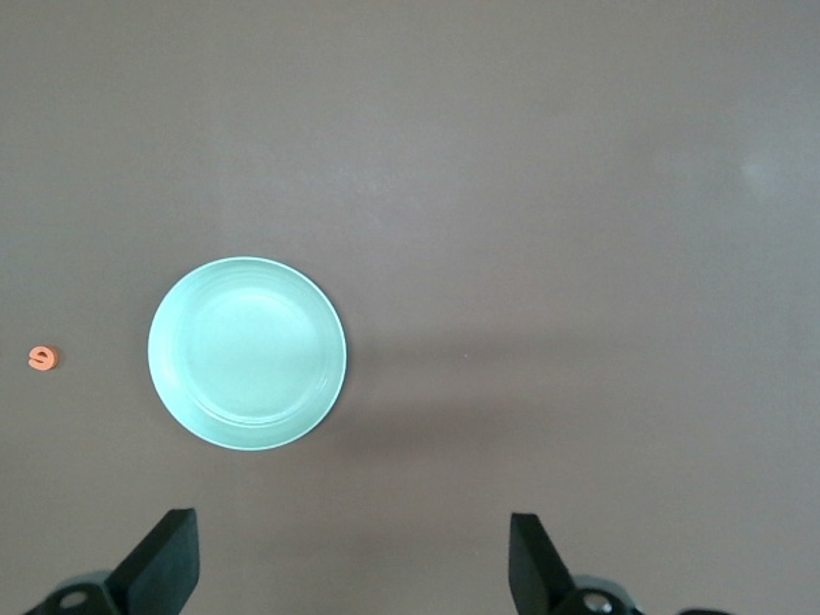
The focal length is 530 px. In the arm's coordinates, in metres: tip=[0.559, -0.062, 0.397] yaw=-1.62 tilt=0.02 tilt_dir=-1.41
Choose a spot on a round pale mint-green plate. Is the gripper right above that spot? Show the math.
Round pale mint-green plate: at (245, 349)
Spot straight below the gripper: (371, 345)
Error right in the image ≈ -0.131 m
Error up in the image ≈ -0.001 m
Image right, in the arm's axes = (cos(yaw), sin(yaw)) = (cos(-1.62), sin(-1.62)) = (-0.049, -0.999)
Image up, in the arm's axes = (-sin(yaw), cos(yaw)) = (0.999, -0.049)
Move = error right * image right + error up * image up = -0.131 * (-0.049, -0.999) + (-0.001) * (0.999, -0.049) = (0.005, 0.131) m
New position = tip + move = (0.559, -0.062) + (0.005, 0.131) = (0.564, 0.069) m
Length of the move = sqrt(0.005^2 + 0.131^2) = 0.131 m
Lined up (within 0.02 m)? 0.131 >= 0.02, so no
